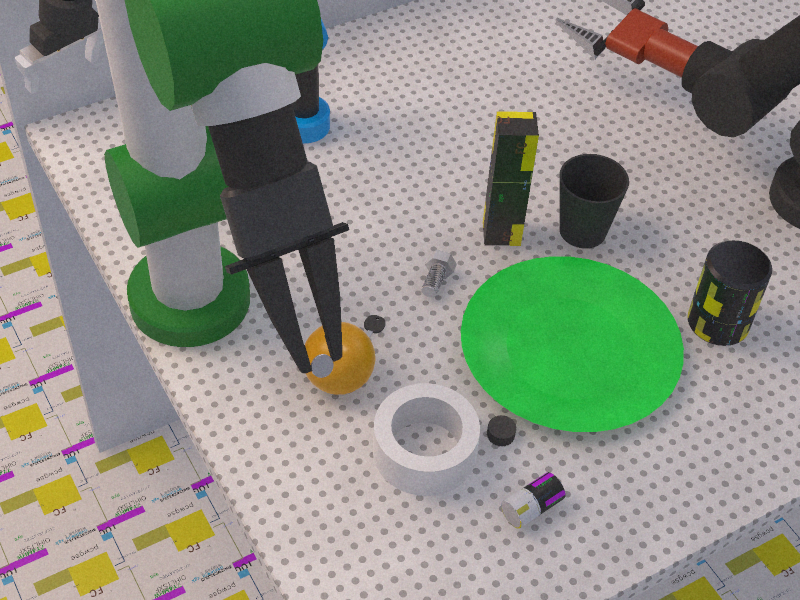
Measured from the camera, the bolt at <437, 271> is 5.0ft away.
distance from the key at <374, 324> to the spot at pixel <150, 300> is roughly 0.9ft
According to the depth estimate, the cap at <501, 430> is 4.6ft from the camera.
